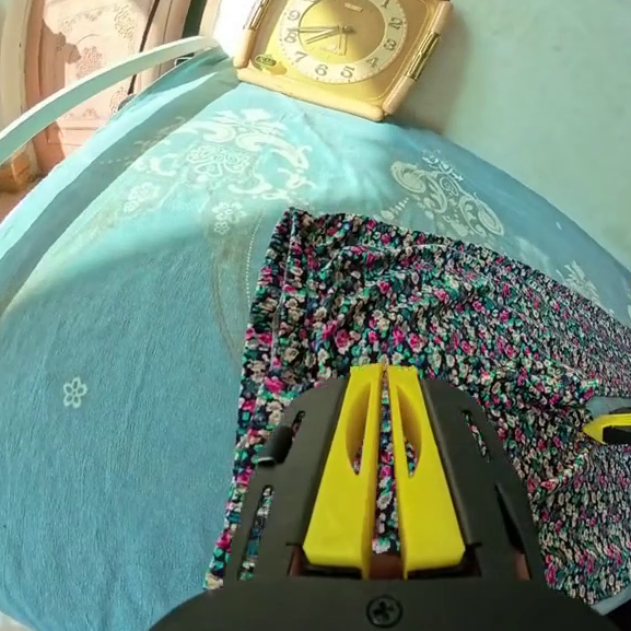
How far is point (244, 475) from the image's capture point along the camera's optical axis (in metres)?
0.190

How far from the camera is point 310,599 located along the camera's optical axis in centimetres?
4.0

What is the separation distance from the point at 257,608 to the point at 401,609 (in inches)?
1.07

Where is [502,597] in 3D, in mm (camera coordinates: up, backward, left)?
(-50, -32, -31)

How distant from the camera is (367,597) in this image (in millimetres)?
39

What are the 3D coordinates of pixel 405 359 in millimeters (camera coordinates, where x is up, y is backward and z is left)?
(-40, -279, -84)

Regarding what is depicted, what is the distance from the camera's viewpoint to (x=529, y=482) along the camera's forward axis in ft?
0.762

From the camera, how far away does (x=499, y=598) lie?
0.105ft

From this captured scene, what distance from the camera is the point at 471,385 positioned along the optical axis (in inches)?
11.01

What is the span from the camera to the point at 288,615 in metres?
0.038

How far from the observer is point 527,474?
0.775ft

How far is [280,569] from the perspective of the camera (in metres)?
0.051

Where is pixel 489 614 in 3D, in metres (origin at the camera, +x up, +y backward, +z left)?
(-0.051, -0.030, -0.028)
